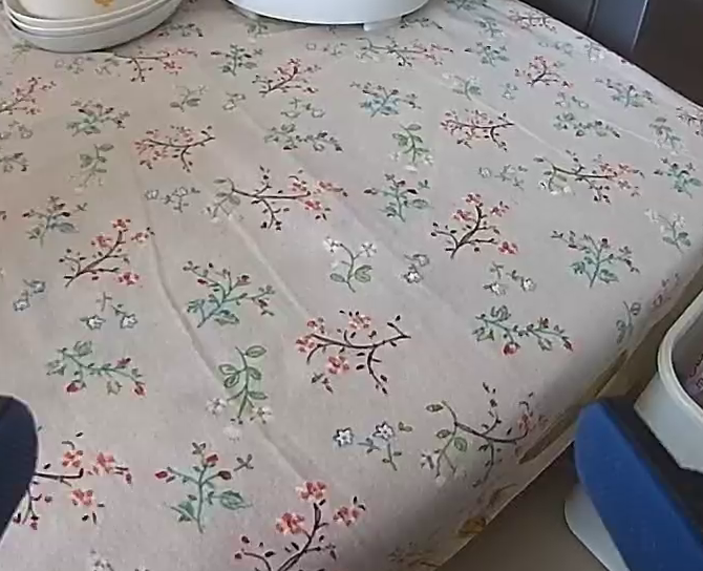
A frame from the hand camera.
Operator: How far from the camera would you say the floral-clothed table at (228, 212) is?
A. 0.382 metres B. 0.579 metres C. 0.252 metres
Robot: A. 0.382 metres
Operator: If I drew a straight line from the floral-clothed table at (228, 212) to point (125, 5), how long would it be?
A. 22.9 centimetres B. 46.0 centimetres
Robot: A. 22.9 centimetres
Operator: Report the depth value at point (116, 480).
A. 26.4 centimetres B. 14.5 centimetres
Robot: A. 26.4 centimetres
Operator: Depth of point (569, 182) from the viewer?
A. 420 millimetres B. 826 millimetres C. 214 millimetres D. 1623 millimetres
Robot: A. 420 millimetres
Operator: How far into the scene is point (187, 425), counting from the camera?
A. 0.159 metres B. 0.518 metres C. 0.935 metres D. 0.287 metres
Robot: D. 0.287 metres
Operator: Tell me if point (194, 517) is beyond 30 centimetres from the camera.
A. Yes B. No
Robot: B. No
